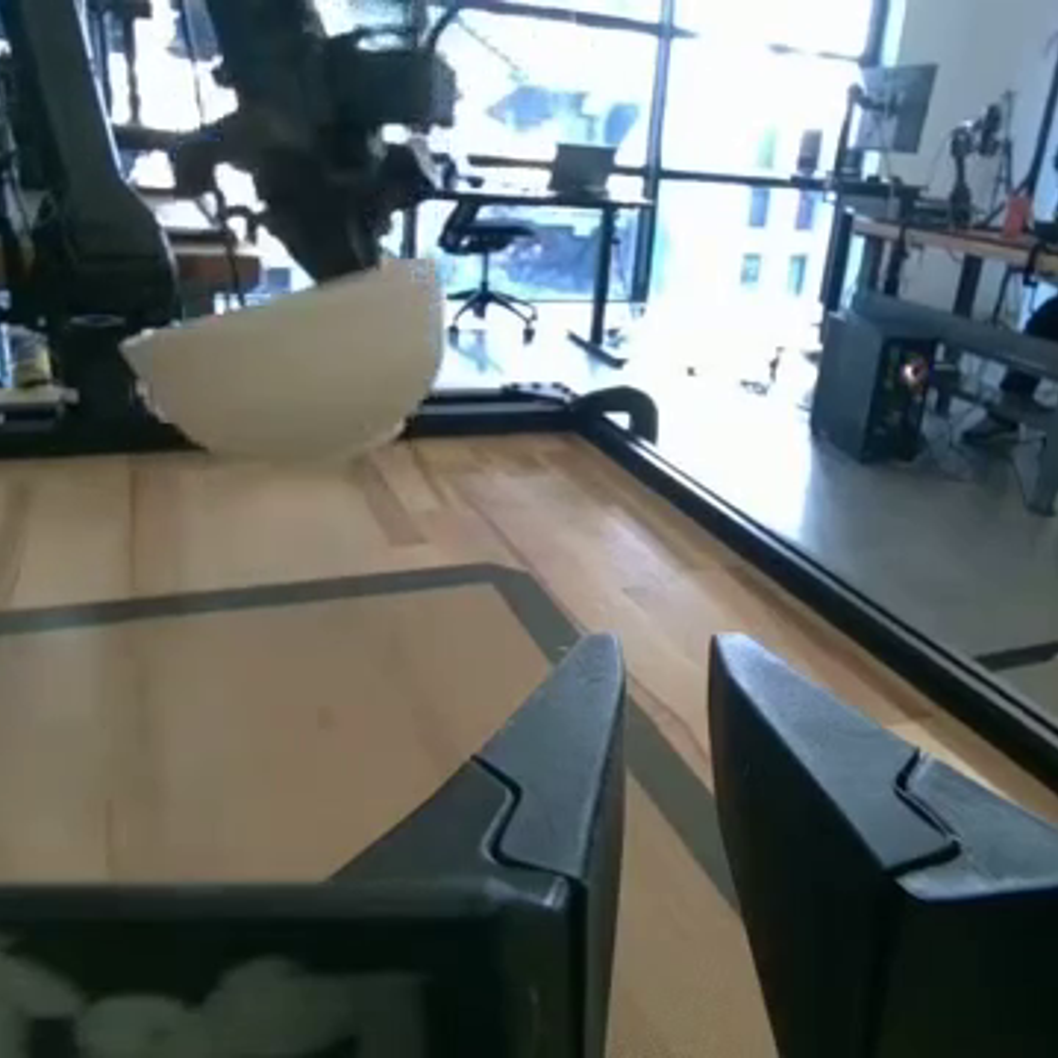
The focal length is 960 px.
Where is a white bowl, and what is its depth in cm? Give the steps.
Location: (289, 380)
Endpoints: (168, 418), (441, 337)
Size in the image = √((441 - 168)² + (418 - 337)²) = 285 px
Physical size ≈ 12.0 cm
Distance = focal length × physical size / size in the image = 960 × 12.0 / 285 = 40.4 cm
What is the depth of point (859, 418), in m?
3.486
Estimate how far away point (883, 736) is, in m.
0.078
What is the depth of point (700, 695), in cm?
45.0
